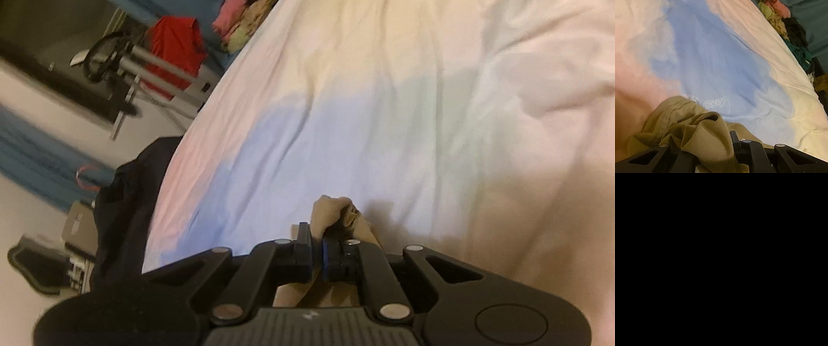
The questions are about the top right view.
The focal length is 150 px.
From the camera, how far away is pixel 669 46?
197 mm

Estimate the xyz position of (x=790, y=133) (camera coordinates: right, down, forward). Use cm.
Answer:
(17.9, 12.0, 35.9)

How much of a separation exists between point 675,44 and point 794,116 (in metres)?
0.371

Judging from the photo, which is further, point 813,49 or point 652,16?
point 813,49

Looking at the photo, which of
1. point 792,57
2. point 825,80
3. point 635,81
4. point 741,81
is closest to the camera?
point 635,81

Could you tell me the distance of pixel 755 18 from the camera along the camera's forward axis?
460 millimetres

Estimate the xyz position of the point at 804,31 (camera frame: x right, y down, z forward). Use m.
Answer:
(0.844, -0.580, 1.342)

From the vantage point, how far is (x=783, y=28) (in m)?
1.096

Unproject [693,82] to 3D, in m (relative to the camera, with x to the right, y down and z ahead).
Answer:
(-0.037, -0.006, 0.202)

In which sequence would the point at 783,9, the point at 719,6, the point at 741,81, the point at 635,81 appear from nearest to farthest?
the point at 635,81, the point at 741,81, the point at 719,6, the point at 783,9

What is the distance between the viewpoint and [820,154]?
50.0cm

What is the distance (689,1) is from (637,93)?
0.211 metres

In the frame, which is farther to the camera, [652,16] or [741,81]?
[741,81]

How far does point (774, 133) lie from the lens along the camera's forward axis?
0.990 feet

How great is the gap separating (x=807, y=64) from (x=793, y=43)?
208 mm

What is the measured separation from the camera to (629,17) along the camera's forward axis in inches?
6.54

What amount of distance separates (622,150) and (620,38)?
0.414 ft

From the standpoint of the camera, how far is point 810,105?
0.521 meters

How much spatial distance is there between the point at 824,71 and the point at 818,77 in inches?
10.43

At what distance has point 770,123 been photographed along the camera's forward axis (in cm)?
30.3

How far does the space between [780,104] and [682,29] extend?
0.276 meters

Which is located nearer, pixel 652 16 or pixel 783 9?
pixel 652 16

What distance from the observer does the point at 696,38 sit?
9.36 inches
